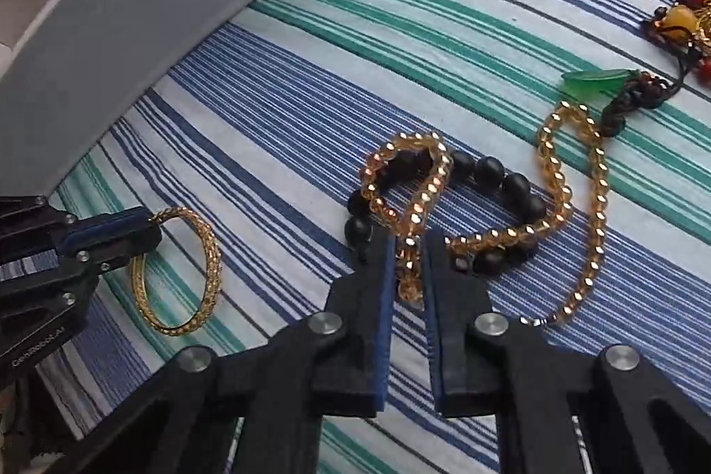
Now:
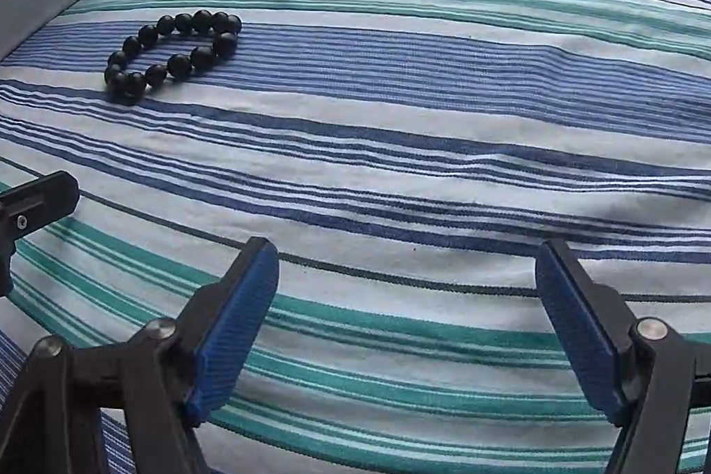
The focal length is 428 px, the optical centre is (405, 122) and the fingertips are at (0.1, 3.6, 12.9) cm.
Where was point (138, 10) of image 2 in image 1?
[379, 68]
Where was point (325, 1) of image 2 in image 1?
[652, 187]
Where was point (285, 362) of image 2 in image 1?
out of view
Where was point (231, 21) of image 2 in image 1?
[536, 207]
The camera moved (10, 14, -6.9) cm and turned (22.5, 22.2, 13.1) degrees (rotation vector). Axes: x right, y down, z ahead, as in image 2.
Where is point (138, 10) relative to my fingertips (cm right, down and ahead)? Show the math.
In image 1: (379, 68)
Lens distortion: too large to triangulate
Depth ≈ 25.3 cm
Right of the camera ≈ -18.9 cm
Down from the camera ≈ -8.0 cm
Offset = (right, down, depth) - fingertips = (-18.9, -8.0, 25.3) - (0.1, 3.6, 12.9) = (-19.0, -11.6, 12.4) cm
Would the fingertips close on that exact spot? no
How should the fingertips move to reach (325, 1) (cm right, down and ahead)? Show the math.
In image 1: (652, 187)
Lens distortion: significant, but it mostly cancels in the depth
Corrected for the turn = (652, 187) rotated by (-22.5, -22.2, -13.1) degrees = (505, 315)
Disparity in y = 315 - 1 = 314 px
Pixels from centre = 315 - 122 = 193 px
Depth = (focal length · move down - pixels from centre · move ahead) / disparity = (428 · 14 - 193 · (-6.9)) / 314 = (5992 - (-1331.7)) / 314 = 7323.7 / 314 = 23.3 cm
Right of the camera ≈ -4.5 cm
Down from the camera ≈ -6.9 cm
Offset = (right, down, depth) - fingertips = (-4.5, -6.9, 23.3) - (0.1, 3.6, 12.9) = (-4.6, -10.5, 10.4) cm
Would the fingertips close on that exact spot? no
